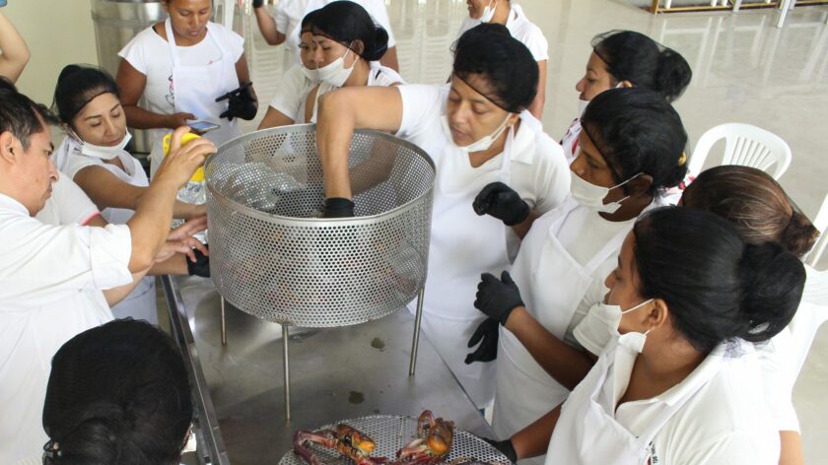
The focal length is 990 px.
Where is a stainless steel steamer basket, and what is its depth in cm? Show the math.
Position in the image: (314, 247)
Opposite edges: (209, 221), (427, 235)
Size in pixels = √((427 − 209)² + (235 − 221)²) = 218 px
Physical size ≈ 42.8 cm
Distance from the camera = focal length × physical size ÷ size in pixels = 990 × 42.8 ÷ 218 = 194.4 cm
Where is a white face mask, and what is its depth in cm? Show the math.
Position in the image: (606, 328)
Opposite edges: (573, 333), (648, 332)
Size in pixels = √((648 − 573)² + (333 − 332)²) = 75 px
Physical size ≈ 14.7 cm
Distance from the camera = focal length × physical size ÷ size in pixels = 990 × 14.7 ÷ 75 = 194.0 cm
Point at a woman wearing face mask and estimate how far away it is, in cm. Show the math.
Position in the image: (465, 178)
Opposite edges: (456, 42), (478, 406)
Size in pixels = √((478 − 456)² + (406 − 42)²) = 365 px
Physical size ≈ 87.2 cm
Distance from the camera = focal length × physical size ÷ size in pixels = 990 × 87.2 ÷ 365 = 236.5 cm
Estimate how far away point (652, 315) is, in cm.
166.9
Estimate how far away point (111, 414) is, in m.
1.36
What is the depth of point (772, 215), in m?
1.75
